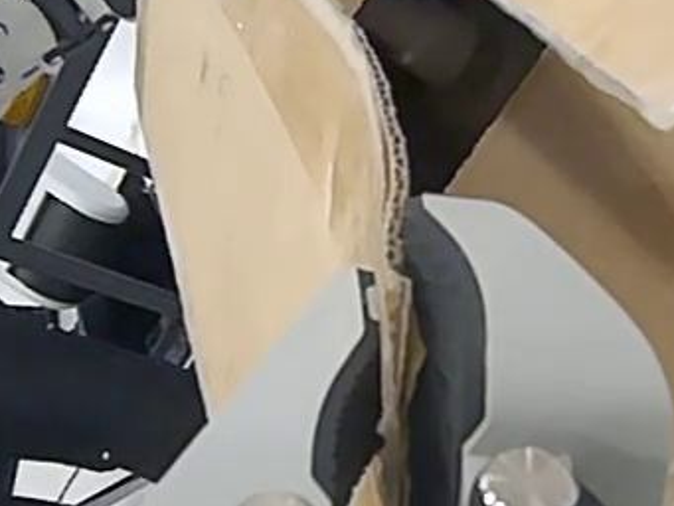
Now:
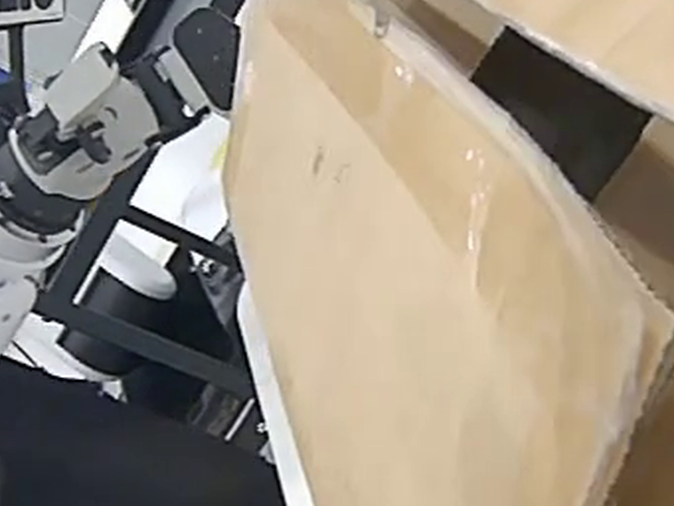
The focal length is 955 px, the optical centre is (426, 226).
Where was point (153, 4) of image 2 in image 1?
out of view
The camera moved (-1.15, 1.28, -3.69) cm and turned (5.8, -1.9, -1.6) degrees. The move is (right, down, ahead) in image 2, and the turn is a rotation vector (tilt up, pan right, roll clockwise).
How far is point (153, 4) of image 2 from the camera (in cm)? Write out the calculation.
In image 1: out of view, so can't triangulate
Estimated depth: about 108.1 cm
